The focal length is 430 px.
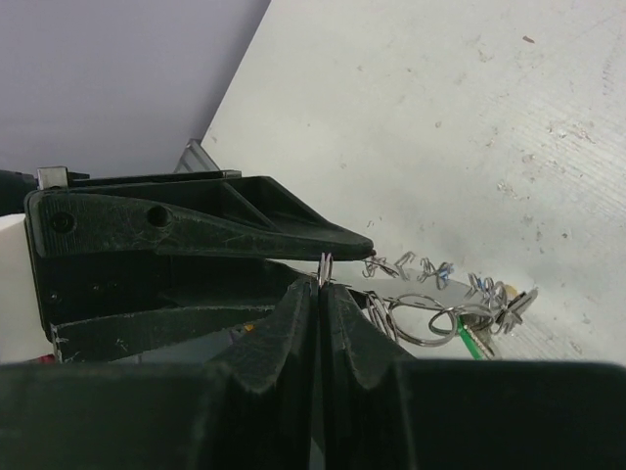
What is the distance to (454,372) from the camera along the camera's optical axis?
33mm

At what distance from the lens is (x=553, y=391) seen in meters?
0.031

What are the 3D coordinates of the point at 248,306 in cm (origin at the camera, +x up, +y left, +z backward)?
(-2.9, 2.6, -17.3)

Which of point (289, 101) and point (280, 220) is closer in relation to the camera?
point (280, 220)

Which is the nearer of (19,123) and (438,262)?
(438,262)

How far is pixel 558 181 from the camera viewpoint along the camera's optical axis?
358 millimetres

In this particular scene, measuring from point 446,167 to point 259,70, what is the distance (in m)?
0.350

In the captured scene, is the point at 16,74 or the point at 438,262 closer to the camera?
the point at 438,262

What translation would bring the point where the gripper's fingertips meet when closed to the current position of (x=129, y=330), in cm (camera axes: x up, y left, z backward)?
(-2.0, 7.4, -2.0)

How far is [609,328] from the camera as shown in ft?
1.068

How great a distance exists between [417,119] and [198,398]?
1.508ft

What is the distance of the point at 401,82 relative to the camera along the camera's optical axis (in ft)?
1.551

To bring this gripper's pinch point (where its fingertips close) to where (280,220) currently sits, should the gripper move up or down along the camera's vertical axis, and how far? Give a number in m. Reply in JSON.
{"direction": "up", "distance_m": 0.024}

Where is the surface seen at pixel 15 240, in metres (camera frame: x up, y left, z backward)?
(-0.002, 0.116, -0.167)

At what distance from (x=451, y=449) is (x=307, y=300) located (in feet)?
0.297

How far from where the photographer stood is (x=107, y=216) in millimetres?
158

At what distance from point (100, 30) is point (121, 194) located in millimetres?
492

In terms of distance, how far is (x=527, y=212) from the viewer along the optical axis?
37.4 centimetres

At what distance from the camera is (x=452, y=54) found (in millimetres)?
434

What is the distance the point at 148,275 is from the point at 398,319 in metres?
0.325

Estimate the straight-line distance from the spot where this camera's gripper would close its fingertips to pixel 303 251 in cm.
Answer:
1.7

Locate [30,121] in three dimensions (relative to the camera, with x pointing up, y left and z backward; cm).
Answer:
(15.1, 37.6, -57.3)

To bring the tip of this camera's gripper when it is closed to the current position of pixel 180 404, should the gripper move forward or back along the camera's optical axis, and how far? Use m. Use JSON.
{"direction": "back", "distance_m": 0.118}

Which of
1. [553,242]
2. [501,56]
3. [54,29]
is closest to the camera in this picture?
[553,242]

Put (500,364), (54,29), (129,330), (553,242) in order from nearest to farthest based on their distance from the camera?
(500,364), (129,330), (553,242), (54,29)

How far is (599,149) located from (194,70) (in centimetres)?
55.8

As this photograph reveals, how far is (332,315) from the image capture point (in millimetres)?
108
